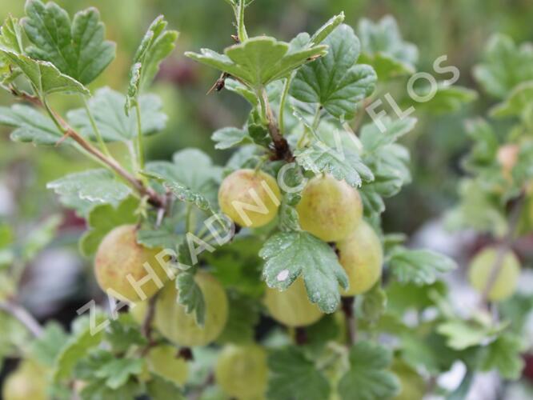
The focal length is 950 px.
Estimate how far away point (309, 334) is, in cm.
28.3
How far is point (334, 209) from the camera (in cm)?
22.9
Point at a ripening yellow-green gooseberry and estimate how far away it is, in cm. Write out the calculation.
Location: (128, 265)
Edges: (106, 235), (151, 296)
Span in the image = sqrt((151 - 106)**2 + (296 - 235)**2) = 76 px
Physical span ~ 2.0 cm
Depth = focal length * physical span / span in the image = 950 * 2.0 / 76 = 25.0 cm
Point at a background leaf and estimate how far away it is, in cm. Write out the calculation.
Location: (336, 76)
Edges: (321, 106), (356, 37)
Span in the image = sqrt((356 - 321)**2 + (106 - 37)**2) = 77 px
Physical span ~ 1.9 cm
Depth = focal length * physical span / span in the image = 950 * 1.9 / 77 = 23.4 cm
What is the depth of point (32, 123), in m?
0.25
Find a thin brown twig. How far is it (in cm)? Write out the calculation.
Location: (98, 154)
Edges: (17, 92), (162, 206)
Span in the image = sqrt((162 - 17)**2 + (206 - 92)**2) = 184 px
Physical span ~ 4.8 cm
Depth = focal length * physical span / span in the image = 950 * 4.8 / 184 = 24.8 cm
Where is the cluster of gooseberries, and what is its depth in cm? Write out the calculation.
Location: (316, 219)
Edges: (236, 171), (370, 286)
Span in the image = sqrt((370 - 236)**2 + (286 - 171)**2) = 177 px
Physical span ~ 4.4 cm
Depth = focal length * physical span / span in the image = 950 * 4.4 / 177 = 23.6 cm
